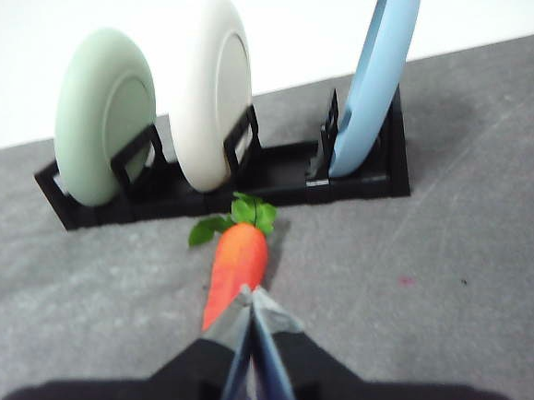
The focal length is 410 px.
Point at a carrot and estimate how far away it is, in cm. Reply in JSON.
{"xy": [240, 263], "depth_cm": 31.4}
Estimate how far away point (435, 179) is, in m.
0.39
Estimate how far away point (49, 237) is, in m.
0.52
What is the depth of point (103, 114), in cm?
41.4
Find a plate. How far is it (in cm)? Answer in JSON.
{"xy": [107, 99], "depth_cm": 41.3}
